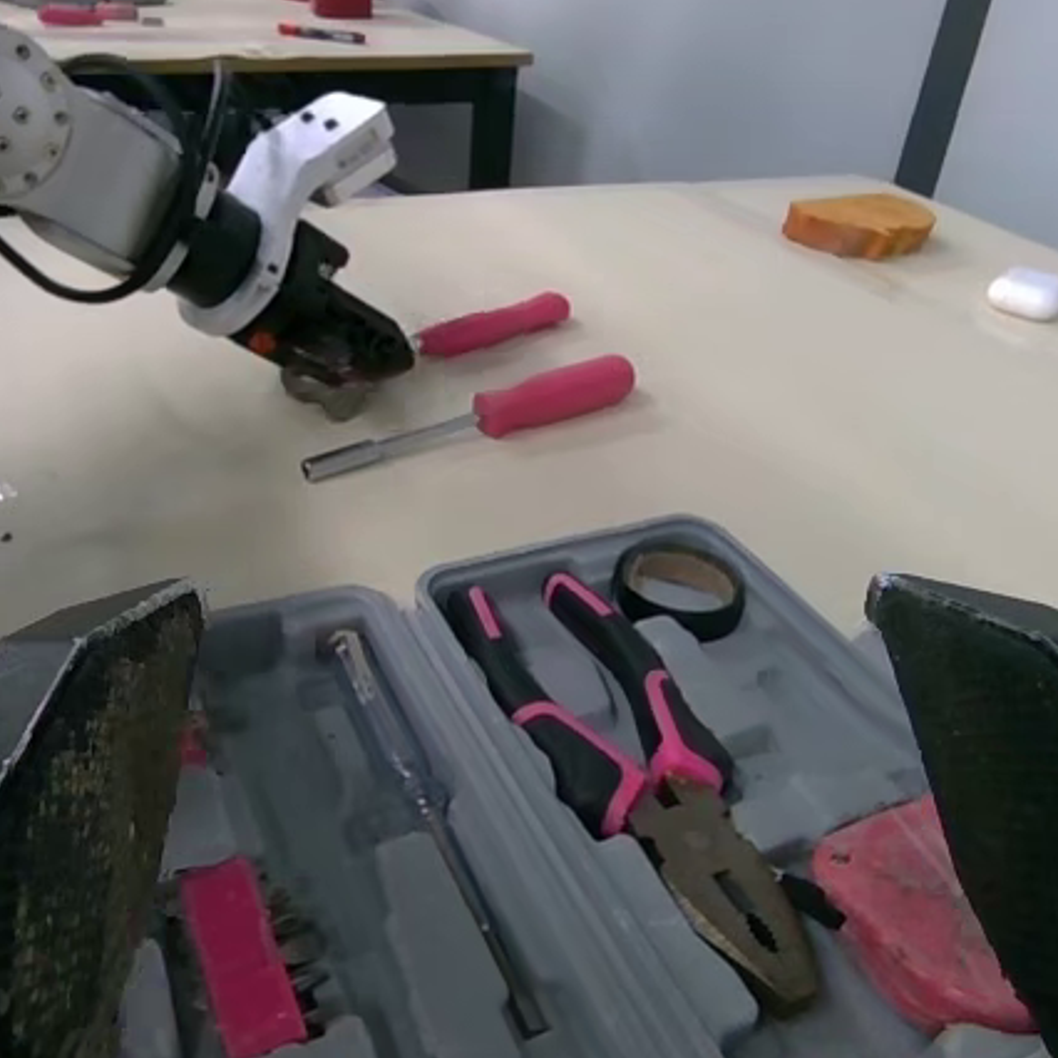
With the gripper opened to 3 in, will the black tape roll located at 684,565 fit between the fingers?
yep
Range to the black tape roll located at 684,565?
roughly 33.3 cm
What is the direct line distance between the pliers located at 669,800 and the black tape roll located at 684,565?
roughly 10.5 cm
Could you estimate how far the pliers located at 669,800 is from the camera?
roughly 25.0 cm
